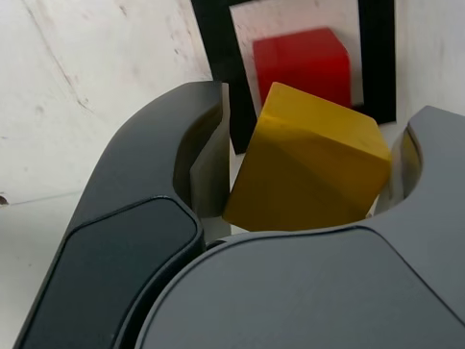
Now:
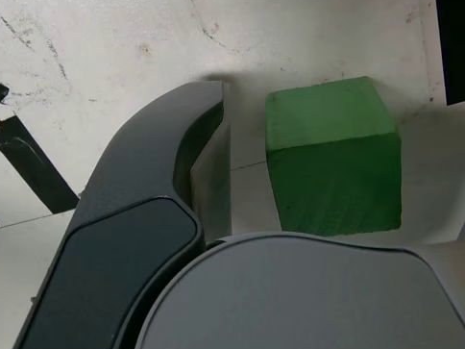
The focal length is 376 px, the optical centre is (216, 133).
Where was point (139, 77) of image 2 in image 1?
[37, 125]
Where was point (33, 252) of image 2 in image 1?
out of view
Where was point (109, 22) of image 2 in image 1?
[15, 91]
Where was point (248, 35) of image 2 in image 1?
[107, 107]
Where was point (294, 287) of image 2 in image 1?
on the gripper
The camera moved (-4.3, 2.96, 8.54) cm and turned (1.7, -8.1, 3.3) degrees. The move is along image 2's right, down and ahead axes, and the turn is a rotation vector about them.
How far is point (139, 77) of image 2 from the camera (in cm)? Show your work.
Same point in image 1: (37, 125)
Lens distortion: small
Corrected for the turn = (37, 125) rotated by (-1.7, 8.1, -3.3) degrees = (99, 145)
Parallax in y = 145 - 77 = 68 px
Pixels from centre = 145 - 133 = 12 px
Depth = (focal length · move down - pixels from centre · move ahead) / parallax = (376 · 2.96 - 12 · 8.54) / 68 = (1112.96 - 102.48) / 68 = 1010.48 / 68 = 14.9 cm
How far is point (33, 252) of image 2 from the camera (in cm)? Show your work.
Same point in image 1: out of view, so can't triangulate
Depth by eye ≈ 21.2 cm
